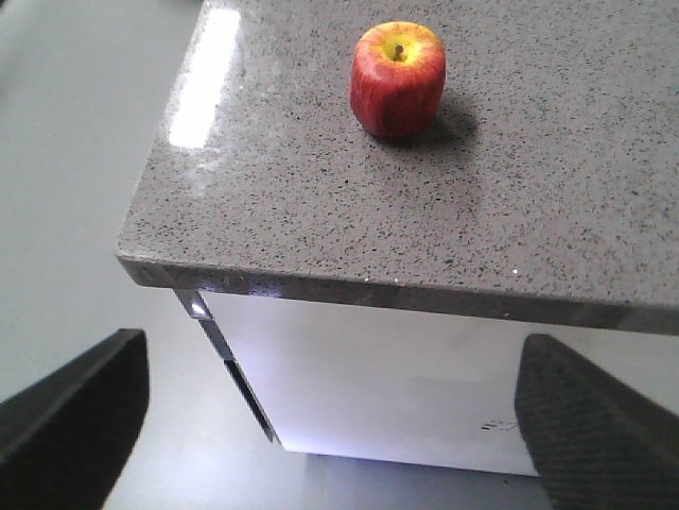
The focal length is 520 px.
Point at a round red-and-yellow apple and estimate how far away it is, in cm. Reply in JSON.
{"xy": [399, 57], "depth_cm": 34.4}
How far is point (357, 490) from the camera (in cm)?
102.5
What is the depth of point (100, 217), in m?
1.392
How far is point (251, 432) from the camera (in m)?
1.095
